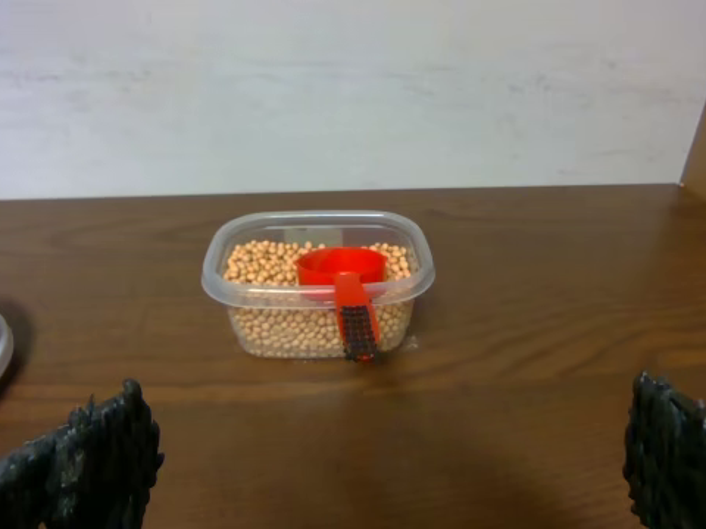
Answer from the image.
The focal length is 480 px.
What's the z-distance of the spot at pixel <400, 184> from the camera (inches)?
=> 24.9 in
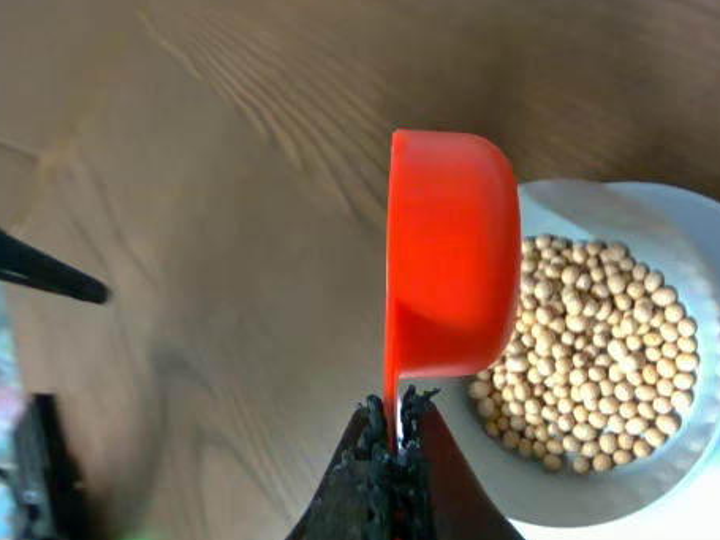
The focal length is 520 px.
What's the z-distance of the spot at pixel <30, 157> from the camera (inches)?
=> 31.0 in
